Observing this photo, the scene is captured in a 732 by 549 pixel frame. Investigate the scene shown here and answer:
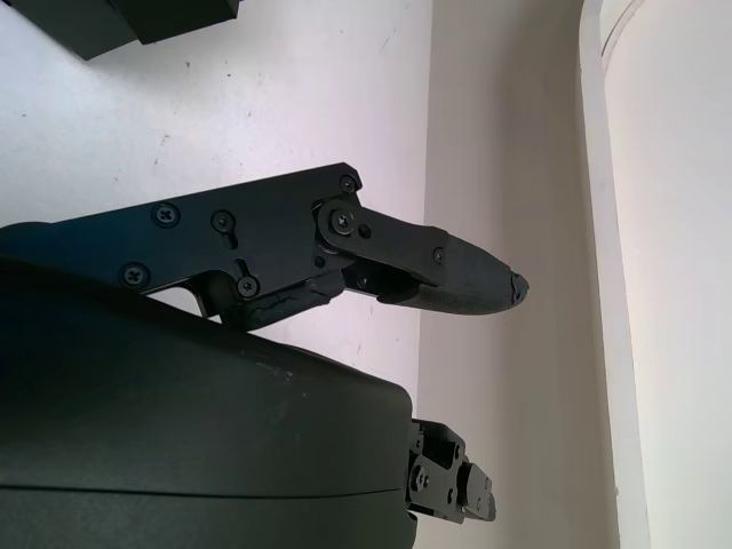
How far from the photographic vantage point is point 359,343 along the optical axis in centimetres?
40.1

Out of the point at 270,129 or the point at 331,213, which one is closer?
the point at 331,213

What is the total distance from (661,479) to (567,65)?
24.71 inches

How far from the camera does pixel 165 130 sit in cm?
21.6

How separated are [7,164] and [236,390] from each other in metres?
0.155

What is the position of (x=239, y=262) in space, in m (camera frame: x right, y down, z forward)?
(-0.024, -0.002, 0.079)

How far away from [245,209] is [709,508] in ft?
2.448

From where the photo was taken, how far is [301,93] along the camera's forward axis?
1.061ft

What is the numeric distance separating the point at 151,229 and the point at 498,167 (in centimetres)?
70.9

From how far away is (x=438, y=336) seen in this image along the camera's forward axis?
27.37 inches

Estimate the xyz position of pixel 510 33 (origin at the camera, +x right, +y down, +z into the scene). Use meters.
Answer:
(0.227, -0.407, 0.752)

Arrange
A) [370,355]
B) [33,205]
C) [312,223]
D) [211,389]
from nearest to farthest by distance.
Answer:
1. [211,389]
2. [312,223]
3. [33,205]
4. [370,355]

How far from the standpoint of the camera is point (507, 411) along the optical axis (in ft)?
2.144

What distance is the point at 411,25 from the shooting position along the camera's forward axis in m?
0.555

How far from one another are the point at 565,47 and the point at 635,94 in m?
0.135

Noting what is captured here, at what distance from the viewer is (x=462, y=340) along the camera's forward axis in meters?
0.686

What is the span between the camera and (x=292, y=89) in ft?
1.026

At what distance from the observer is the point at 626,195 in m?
0.687

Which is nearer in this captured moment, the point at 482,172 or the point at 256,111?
the point at 256,111

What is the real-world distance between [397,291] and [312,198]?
32 mm

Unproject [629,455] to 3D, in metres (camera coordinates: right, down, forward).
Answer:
(0.276, 0.197, 0.486)

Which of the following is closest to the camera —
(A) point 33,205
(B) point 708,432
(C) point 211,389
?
(C) point 211,389

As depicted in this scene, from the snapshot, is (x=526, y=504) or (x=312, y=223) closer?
(x=312, y=223)
